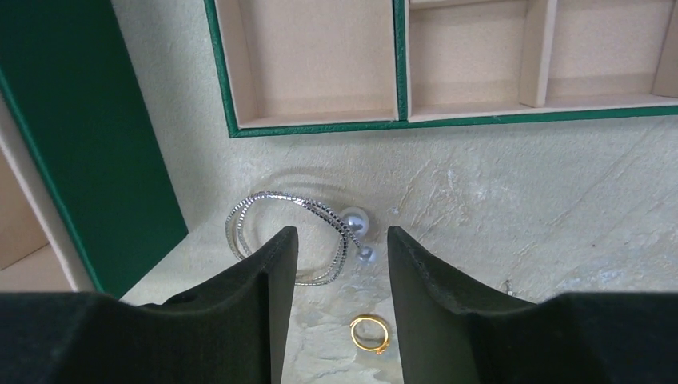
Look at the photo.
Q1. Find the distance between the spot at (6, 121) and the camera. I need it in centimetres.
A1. I'd estimate 10.3 centimetres.

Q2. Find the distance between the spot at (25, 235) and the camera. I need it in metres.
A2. Maybe 0.171 metres.

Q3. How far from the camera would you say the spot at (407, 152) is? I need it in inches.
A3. About 6.1 inches.

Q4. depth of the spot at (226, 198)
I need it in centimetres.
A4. I'd say 17.3 centimetres.

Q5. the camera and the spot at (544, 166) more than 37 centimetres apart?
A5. no

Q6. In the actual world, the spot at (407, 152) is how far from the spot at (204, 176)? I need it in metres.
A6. Close to 0.098 metres.

